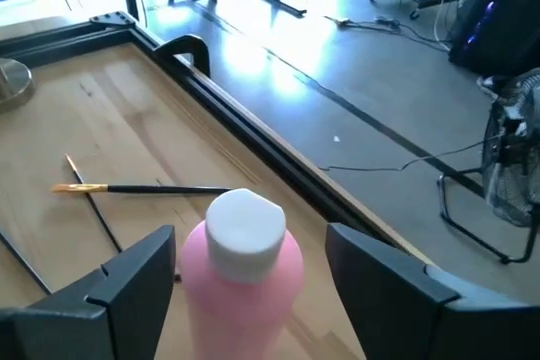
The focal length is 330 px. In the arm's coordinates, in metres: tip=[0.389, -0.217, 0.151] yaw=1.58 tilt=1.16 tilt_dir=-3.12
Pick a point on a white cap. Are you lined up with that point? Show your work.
White cap: at (245, 228)
Spot straight below the gripper: (258, 234)
Gap right in the picture ≈ -0.004 m
Gap up in the picture ≈ -0.001 m
Picture right, in the arm's axes = (cos(yaw), sin(yaw)) = (cos(1.58), sin(1.58)) = (-0.009, 1.000)
Picture up, in the arm's axes = (-sin(yaw), cos(yaw)) = (-1.000, -0.009)
Move = gap right × picture right + gap up × picture up = -0.004 × (-0.009, 1.000) + (-0.001) × (-1.000, -0.009) = (0.001, -0.004) m
Target = tip + move = (0.389, -0.217) + (0.001, -0.004) = (0.390, -0.221) m
Distance to move = √(0.001² + (-0.004)²) = 0.004 m
Lined up (within 0.02 m)? 0.004 < 0.02, so yes
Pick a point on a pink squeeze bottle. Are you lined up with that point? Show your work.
Pink squeeze bottle: at (241, 255)
Spot straight below the gripper: (258, 234)
Gap right in the picture ≈ -0.005 m
Gap up in the picture ≈ -0.010 m
Picture right, in the arm's axes = (cos(yaw), sin(yaw)) = (cos(1.58), sin(1.58)) = (-0.009, 1.000)
Picture up, in the arm's axes = (-sin(yaw), cos(yaw)) = (-1.000, -0.009)
Move = gap right × picture right + gap up × picture up = -0.005 × (-0.009, 1.000) + (-0.010) × (-1.000, -0.009) = (0.010, -0.005) m
Target = tip + move = (0.389, -0.217) + (0.010, -0.005) = (0.399, -0.222) m
Distance to move = √(0.010² + (-0.005)²) = 0.011 m
Lined up (within 0.02 m)? 0.011 < 0.02, so yes
